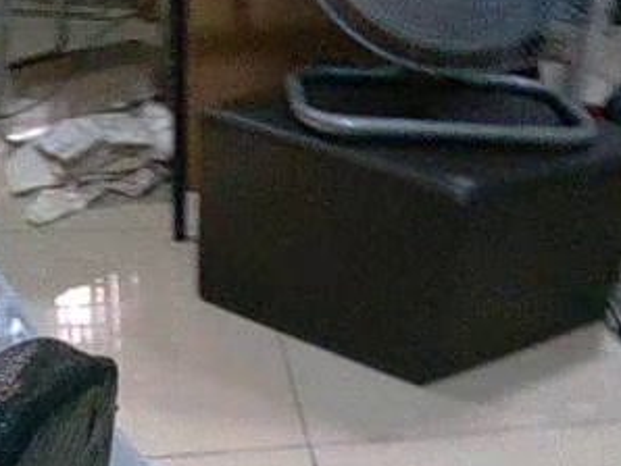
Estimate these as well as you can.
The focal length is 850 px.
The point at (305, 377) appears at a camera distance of 108cm.
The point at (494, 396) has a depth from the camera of 108cm.
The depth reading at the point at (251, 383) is 107cm.
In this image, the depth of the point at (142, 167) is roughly 144cm.
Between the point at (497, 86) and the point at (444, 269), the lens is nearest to the point at (444, 269).
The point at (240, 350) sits 112cm from the camera.
